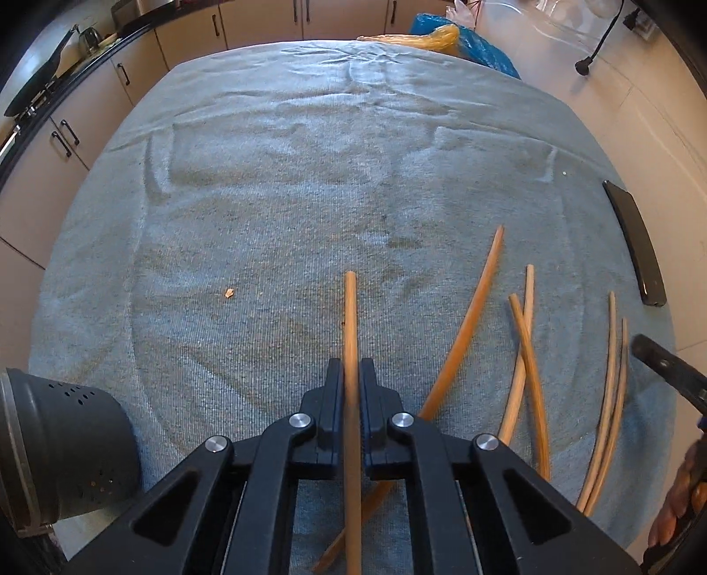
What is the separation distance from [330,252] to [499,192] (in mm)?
138

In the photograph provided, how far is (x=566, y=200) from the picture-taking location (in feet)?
0.599

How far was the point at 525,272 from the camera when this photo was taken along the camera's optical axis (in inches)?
5.98

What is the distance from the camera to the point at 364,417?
0.081 metres

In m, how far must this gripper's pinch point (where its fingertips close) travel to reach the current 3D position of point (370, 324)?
0.023

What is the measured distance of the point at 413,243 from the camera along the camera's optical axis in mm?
151

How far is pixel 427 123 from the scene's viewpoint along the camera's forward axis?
194 mm

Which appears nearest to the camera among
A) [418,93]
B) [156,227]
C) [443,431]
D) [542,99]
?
[443,431]

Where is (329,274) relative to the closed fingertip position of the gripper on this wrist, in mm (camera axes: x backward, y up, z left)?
(-11, 46, 11)

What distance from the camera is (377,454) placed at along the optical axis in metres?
0.067

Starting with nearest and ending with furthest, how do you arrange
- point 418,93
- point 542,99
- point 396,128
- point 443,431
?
point 443,431 → point 396,128 → point 418,93 → point 542,99

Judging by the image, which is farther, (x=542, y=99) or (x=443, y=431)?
(x=542, y=99)

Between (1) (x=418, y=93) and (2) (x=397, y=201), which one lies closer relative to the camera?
(2) (x=397, y=201)

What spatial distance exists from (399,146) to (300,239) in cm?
10.8

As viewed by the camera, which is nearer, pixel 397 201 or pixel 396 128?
pixel 397 201

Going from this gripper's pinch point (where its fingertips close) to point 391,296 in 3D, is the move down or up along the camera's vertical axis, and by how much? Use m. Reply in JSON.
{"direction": "up", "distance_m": 0.035}

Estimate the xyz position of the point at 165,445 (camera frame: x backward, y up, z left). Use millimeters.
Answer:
(-104, -80, 99)

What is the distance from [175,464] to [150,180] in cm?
20.3

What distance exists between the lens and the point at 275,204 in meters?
0.154

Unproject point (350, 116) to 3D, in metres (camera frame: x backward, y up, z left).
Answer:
(-0.189, 0.148, 0.000)

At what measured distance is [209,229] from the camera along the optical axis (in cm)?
14.6

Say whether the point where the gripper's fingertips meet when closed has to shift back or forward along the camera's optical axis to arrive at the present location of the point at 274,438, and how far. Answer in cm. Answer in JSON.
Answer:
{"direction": "back", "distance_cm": 6.2}

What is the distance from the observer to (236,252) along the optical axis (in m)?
0.142

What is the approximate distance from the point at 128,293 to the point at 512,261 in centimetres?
24.8

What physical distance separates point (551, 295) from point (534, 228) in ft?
0.175

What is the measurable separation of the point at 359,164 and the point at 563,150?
266 mm

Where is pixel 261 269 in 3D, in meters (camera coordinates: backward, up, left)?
(-0.140, 0.014, 0.048)
